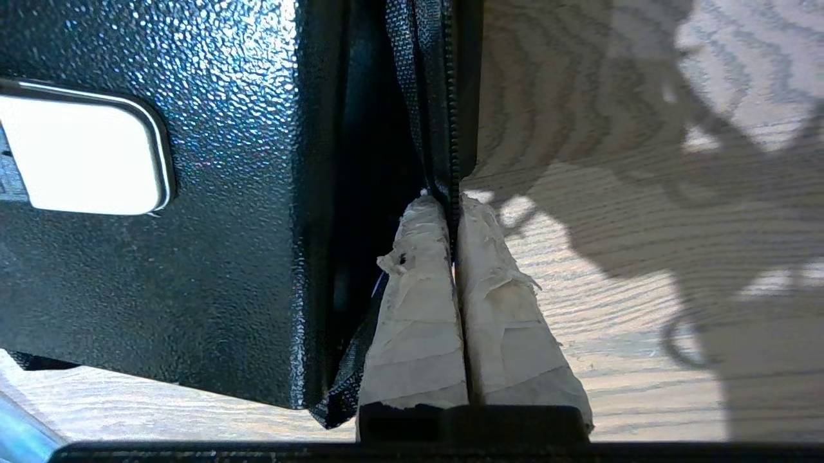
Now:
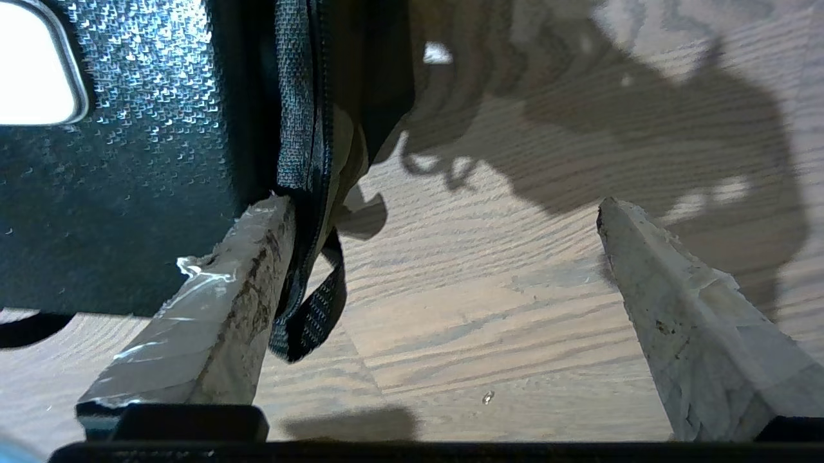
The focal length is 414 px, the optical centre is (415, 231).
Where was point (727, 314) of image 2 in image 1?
on the gripper
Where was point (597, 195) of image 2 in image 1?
[674, 267]
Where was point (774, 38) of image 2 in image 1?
out of view
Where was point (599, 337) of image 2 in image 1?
[660, 416]
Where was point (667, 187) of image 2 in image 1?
[756, 266]
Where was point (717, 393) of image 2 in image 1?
on the gripper
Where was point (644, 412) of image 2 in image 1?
out of view
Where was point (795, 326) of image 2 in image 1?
out of view
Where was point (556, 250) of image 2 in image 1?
[621, 319]
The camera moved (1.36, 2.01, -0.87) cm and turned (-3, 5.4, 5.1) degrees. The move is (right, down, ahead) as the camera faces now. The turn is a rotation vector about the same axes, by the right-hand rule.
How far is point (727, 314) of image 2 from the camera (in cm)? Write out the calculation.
Same point in image 1: it moves with the camera, so can't triangulate
Depth ≈ 7.7 cm
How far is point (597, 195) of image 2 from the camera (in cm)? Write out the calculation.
Same point in image 1: (674, 267)
Lens distortion: small
Corrected for the turn = (674, 267) rotated by (3, -5.4, -5.1) degrees = (623, 224)
Parallax in y = 224 - 195 = 29 px
Pixels from centre = 224 - 231 = -7 px
Depth = (focal length · move down - pixels from centre · move ahead) / parallax = (414 · 2.01 - (-7) · (-0.87)) / 29 = (832.14 - 6.09) / 29 = 826.05 / 29 = 28.5 cm
